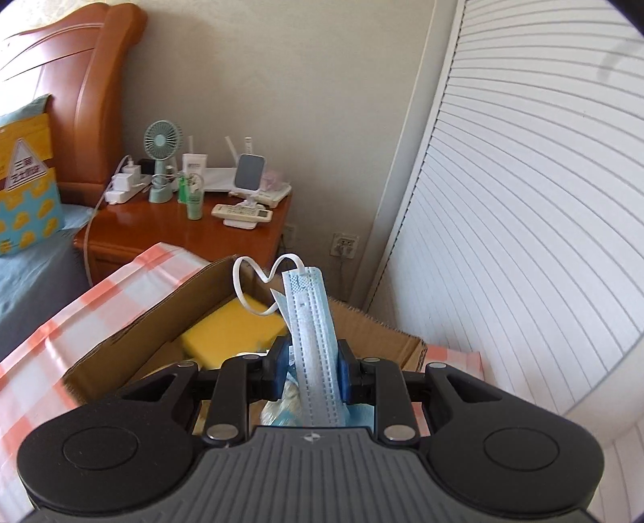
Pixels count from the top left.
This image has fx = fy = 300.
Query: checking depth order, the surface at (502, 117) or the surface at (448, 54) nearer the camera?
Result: the surface at (502, 117)
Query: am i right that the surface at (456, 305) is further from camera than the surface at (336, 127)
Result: no
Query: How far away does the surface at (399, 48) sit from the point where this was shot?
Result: around 0.60m
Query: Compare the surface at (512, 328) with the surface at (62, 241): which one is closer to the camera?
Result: the surface at (512, 328)
